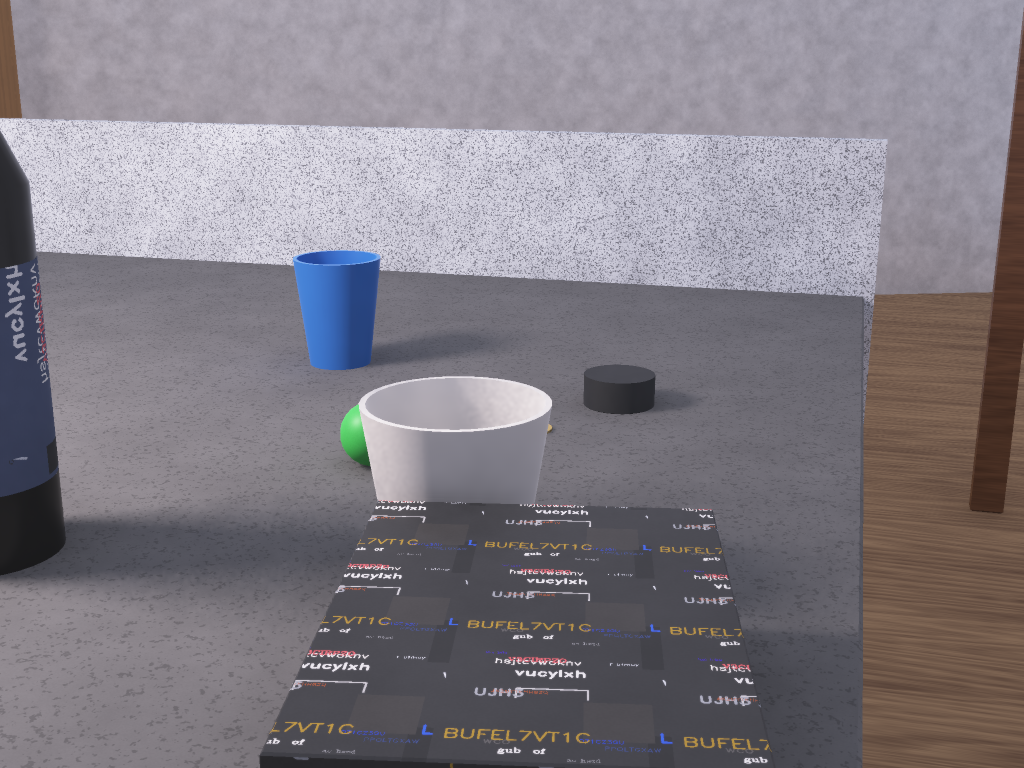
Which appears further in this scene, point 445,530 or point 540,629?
point 445,530

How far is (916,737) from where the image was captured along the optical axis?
163.0cm

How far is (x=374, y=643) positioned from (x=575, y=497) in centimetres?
30.3

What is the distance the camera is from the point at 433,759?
1.165 ft

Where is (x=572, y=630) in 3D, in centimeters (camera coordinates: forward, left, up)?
(43.1, -2.1, -8.5)

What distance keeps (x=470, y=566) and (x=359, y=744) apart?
0.422 ft

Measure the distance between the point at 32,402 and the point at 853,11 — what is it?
3.954 meters

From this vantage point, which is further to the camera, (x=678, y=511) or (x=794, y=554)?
(x=794, y=554)

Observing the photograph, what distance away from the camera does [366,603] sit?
45.1cm

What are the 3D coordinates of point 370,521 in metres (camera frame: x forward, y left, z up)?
(0.527, 0.060, -0.058)

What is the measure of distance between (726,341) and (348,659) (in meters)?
0.715

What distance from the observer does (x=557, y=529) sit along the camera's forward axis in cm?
51.9

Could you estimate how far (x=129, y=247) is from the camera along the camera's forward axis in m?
1.464

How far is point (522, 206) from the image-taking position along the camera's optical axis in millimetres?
1325

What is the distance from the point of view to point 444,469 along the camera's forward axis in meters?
0.555

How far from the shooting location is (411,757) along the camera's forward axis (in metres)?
0.356

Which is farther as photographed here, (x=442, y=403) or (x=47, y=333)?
(x=47, y=333)
